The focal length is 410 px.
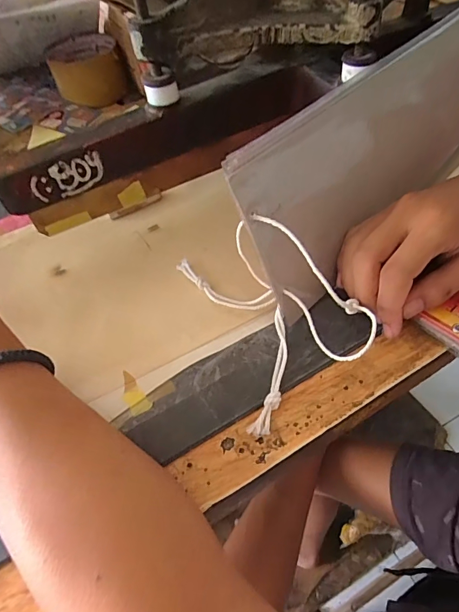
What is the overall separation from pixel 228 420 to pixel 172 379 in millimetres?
49

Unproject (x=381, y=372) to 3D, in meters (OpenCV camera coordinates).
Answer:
(0.099, 0.043, 0.255)

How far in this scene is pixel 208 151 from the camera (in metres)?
0.344

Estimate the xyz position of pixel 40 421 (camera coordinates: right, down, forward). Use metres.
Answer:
(-0.088, 0.056, 0.201)

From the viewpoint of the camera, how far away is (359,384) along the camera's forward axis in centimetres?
25.1

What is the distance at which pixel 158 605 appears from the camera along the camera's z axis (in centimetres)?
14.6

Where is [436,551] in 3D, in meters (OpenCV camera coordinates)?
(0.237, 0.283, 0.427)

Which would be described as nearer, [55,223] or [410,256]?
[410,256]

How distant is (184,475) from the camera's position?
0.231 m

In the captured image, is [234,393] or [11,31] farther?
[11,31]

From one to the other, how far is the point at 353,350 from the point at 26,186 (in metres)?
0.241

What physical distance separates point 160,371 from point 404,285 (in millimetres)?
163

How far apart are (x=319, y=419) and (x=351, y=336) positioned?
2.59 inches

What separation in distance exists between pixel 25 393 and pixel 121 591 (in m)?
0.108

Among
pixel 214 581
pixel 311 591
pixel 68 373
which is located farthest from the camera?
pixel 311 591

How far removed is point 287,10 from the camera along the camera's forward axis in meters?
0.296

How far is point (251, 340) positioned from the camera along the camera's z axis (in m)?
0.281

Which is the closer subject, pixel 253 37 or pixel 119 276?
pixel 253 37

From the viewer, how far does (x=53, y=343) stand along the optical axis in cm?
29.7

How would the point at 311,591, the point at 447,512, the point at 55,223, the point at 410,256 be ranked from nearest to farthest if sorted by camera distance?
1. the point at 410,256
2. the point at 55,223
3. the point at 447,512
4. the point at 311,591

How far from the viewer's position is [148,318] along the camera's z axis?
30.4 cm

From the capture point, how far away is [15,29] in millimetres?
490
